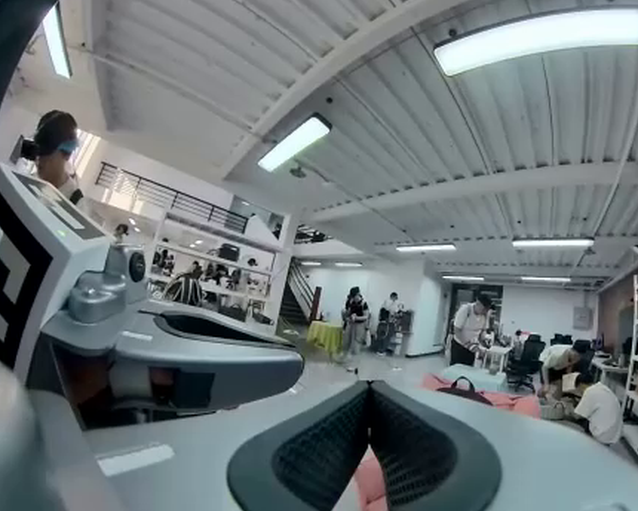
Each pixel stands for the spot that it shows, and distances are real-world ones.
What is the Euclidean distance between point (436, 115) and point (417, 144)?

0.456 m

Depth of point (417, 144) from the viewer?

2.092 m

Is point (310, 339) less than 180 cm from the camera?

No

